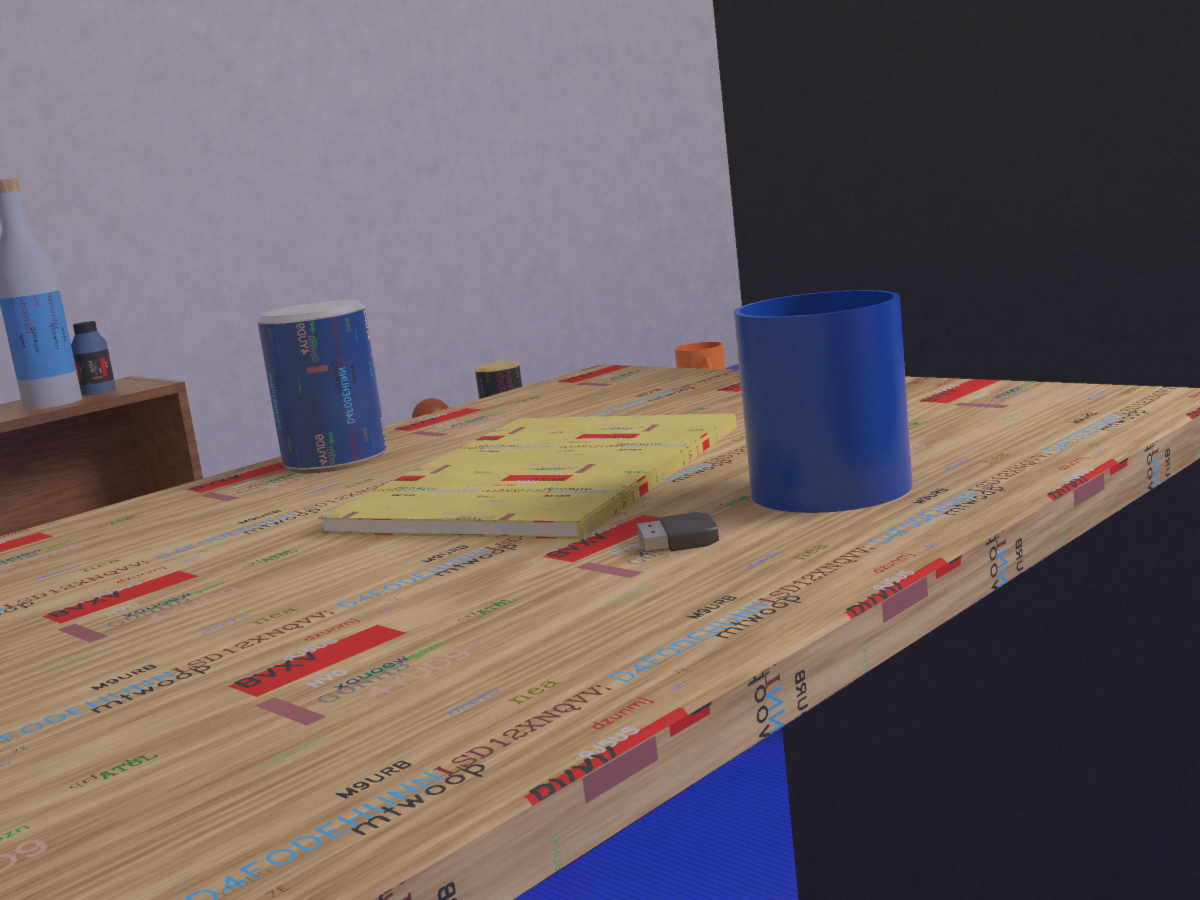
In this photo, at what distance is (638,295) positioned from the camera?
513.1 centimetres

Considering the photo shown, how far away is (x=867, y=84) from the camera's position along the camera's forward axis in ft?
4.012

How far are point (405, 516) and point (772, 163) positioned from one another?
71.6cm

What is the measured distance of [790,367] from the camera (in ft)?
2.206

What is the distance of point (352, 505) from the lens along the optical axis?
2.551 feet

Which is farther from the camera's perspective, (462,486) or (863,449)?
(462,486)

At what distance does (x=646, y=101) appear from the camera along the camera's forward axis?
5074 millimetres

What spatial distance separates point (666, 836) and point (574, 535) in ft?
4.271

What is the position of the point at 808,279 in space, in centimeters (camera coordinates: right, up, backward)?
(20.6, 16.8, -132.1)

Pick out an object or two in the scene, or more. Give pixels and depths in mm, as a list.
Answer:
- mug (824, 400): 671 mm
- book (534, 478): 789 mm

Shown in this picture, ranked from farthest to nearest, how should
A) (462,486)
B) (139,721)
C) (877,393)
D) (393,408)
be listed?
(393,408)
(462,486)
(877,393)
(139,721)

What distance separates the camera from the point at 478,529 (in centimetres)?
71.8

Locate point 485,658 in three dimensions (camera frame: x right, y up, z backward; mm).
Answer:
(-46, -85, -543)

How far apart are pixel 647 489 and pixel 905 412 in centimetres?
15.5

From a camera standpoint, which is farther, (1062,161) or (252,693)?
(1062,161)

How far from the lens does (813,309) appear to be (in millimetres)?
743

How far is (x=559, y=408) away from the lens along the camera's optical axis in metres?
1.043

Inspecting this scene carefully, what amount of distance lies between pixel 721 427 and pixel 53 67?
3.260 meters
